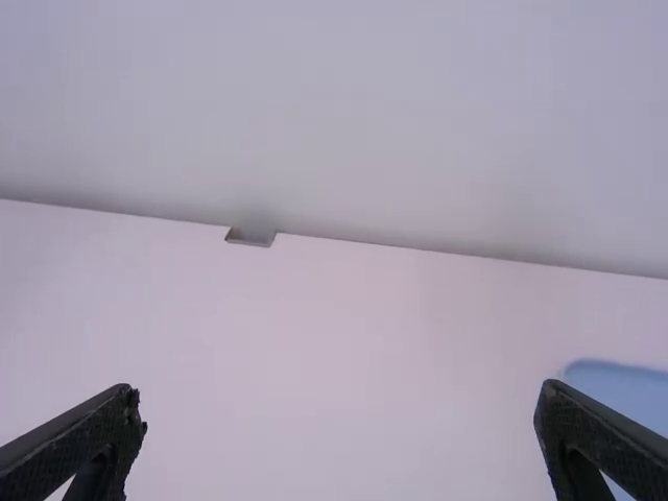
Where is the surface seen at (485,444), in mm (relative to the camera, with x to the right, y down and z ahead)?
(125, 157, 337)

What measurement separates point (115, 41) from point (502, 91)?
1.335ft

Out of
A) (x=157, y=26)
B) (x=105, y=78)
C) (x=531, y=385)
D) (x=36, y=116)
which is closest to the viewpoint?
(x=531, y=385)

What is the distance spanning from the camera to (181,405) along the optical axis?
1.210 ft

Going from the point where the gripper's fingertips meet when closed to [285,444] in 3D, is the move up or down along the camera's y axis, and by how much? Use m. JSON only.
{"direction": "down", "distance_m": 0.124}

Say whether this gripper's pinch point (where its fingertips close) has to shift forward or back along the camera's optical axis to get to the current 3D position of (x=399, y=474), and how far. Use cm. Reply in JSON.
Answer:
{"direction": "forward", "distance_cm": 22.7}

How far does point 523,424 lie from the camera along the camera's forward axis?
34.9 centimetres

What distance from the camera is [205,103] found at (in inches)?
18.30

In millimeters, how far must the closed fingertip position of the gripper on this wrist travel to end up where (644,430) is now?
58

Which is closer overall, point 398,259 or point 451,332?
point 451,332

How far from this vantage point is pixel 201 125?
0.486 meters

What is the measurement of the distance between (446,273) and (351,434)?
22.2cm

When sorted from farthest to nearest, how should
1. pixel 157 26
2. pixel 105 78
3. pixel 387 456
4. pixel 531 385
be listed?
pixel 105 78, pixel 157 26, pixel 531 385, pixel 387 456

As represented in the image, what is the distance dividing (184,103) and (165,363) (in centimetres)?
29.0

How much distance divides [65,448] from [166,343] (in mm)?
374

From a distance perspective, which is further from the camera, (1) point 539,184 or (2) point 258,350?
(1) point 539,184

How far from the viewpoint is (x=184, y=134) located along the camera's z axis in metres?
0.500

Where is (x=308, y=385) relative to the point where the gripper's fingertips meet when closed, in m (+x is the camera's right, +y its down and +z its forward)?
(-0.026, 0.087, 0.286)

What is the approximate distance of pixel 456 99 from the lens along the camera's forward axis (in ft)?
1.322

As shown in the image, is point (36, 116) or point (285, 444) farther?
point (36, 116)

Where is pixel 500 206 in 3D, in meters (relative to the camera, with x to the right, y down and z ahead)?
(0.191, -0.057, 0.472)

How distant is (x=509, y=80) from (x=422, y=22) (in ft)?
0.323

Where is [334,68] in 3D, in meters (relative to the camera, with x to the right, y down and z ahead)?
(-0.001, -0.187, 0.408)

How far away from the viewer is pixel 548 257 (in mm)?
505

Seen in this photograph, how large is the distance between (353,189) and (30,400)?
393 mm

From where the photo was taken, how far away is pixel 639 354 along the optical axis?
39.6 cm

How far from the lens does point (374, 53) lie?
39.1 cm
